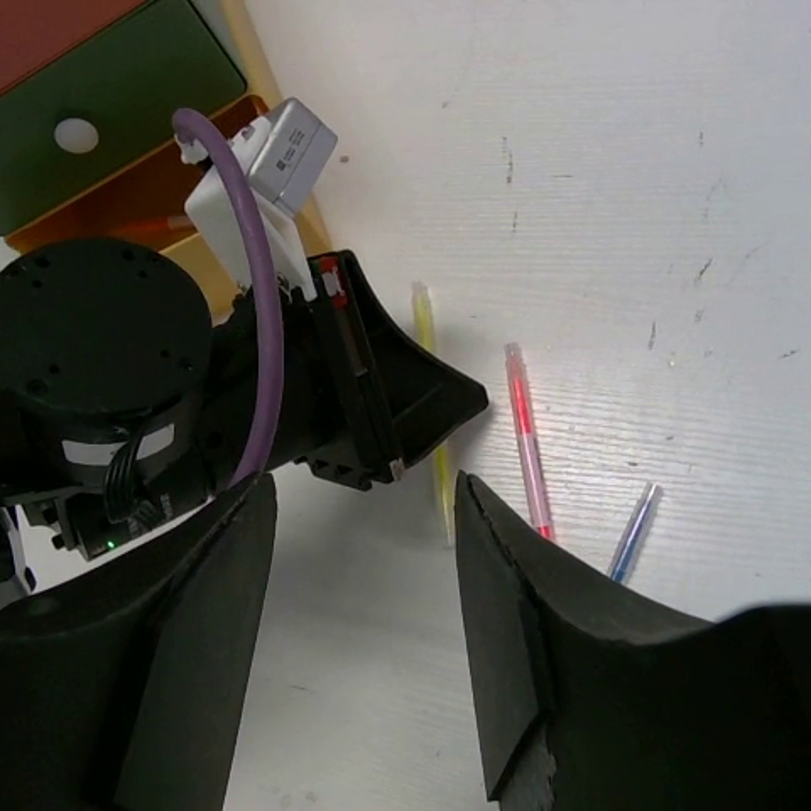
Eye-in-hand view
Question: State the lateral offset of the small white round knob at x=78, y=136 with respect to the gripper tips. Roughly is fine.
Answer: Left: 0.17 meters

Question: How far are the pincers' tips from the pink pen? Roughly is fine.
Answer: 0.23 meters

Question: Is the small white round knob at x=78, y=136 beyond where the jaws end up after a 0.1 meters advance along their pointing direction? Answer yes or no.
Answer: Yes

